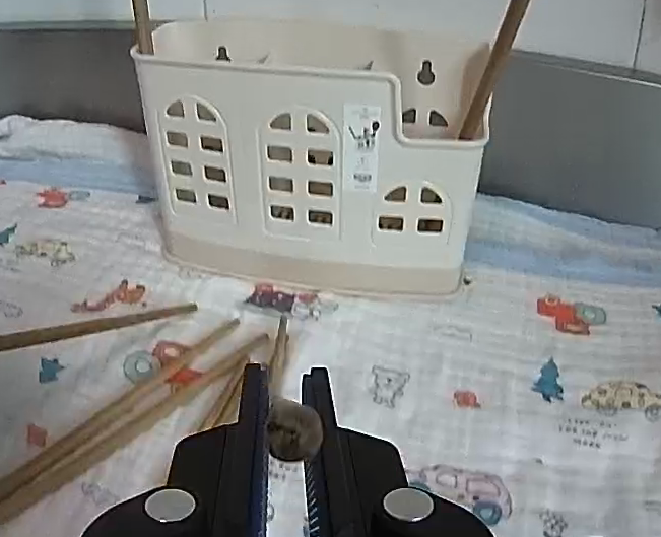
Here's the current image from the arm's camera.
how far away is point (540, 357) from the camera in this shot roughly 13.3 inches
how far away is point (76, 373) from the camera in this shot roughly 12.5 inches
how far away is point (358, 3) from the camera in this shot roughly 16.8 inches
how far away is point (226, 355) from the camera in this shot roughly 13.0 inches
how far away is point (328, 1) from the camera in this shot roughly 17.0 inches
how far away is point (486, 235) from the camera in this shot roughly 16.9 inches
